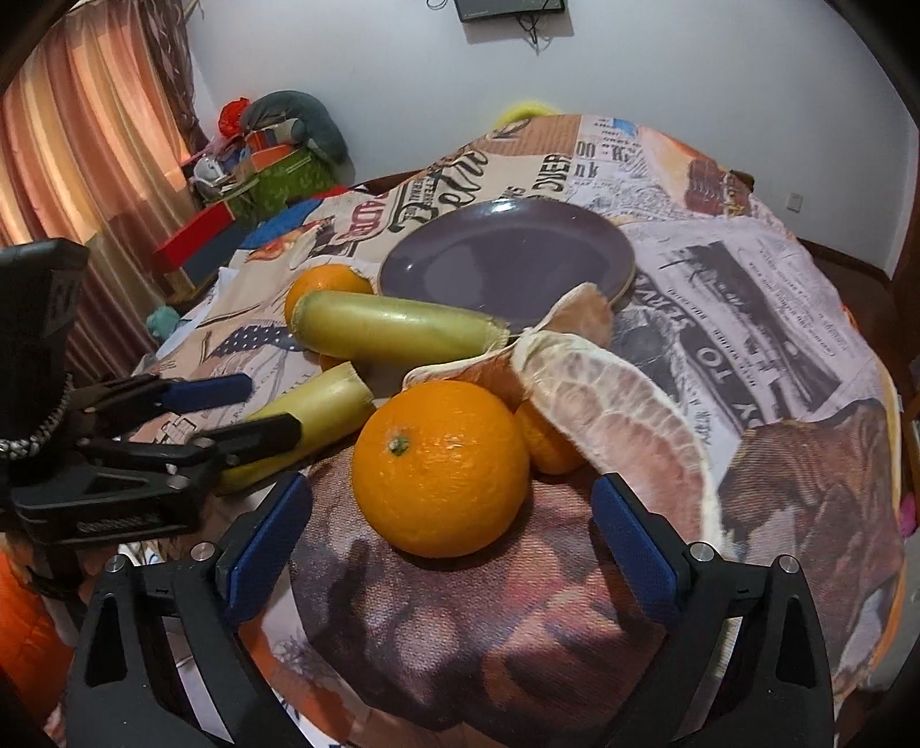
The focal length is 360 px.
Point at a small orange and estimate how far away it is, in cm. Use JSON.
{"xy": [439, 461], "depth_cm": 10.7}
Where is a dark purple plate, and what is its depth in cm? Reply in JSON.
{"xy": [499, 258], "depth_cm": 27.1}
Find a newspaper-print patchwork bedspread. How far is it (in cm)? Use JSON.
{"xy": [525, 648], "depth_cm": 9.3}
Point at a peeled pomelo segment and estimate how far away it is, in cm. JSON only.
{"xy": [602, 403], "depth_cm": 11.9}
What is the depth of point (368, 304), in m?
0.176
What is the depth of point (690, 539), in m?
0.091
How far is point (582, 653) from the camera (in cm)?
8.6
